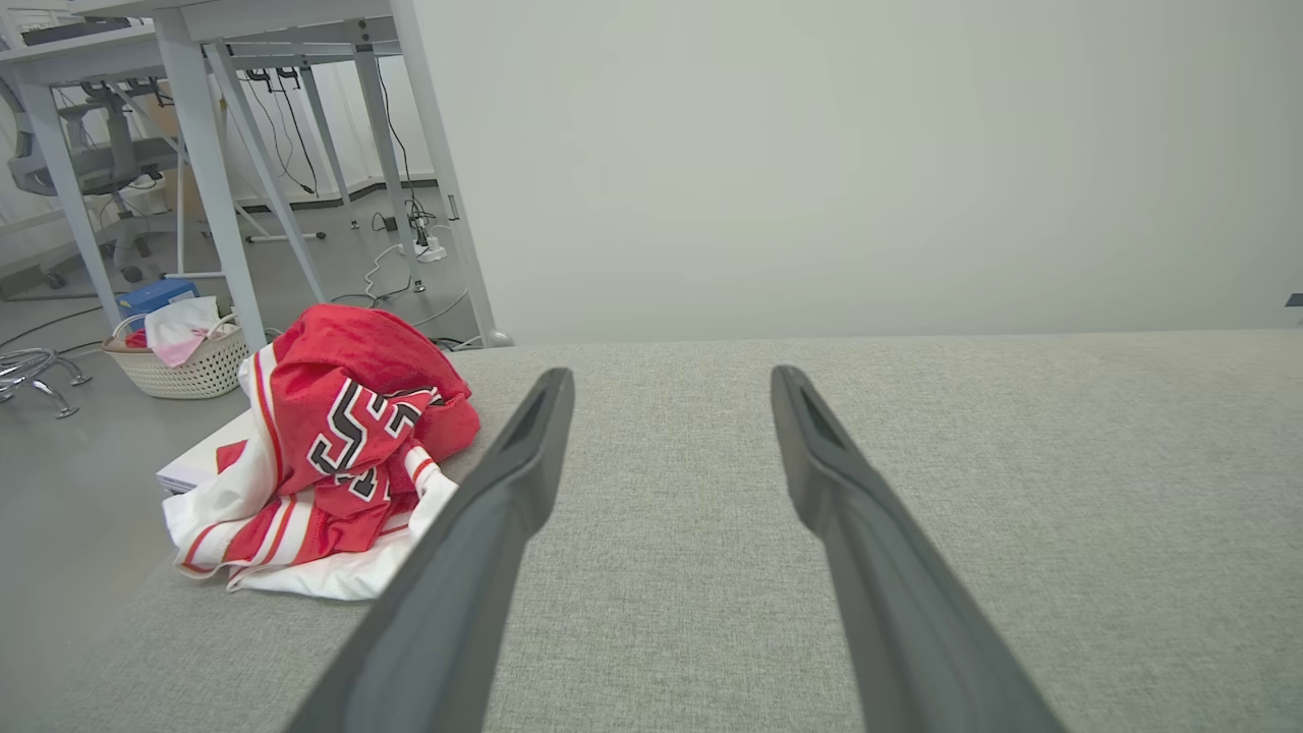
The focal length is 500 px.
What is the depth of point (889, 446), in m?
0.318
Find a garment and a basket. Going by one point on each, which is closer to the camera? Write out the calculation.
Garment: at (325, 447), depth ≈ 25.1 cm
Basket: at (199, 381), depth ≈ 109.8 cm
Comparison: 25.1 < 109.8
Closer: garment
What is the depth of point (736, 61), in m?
0.545
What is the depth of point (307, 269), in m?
1.219
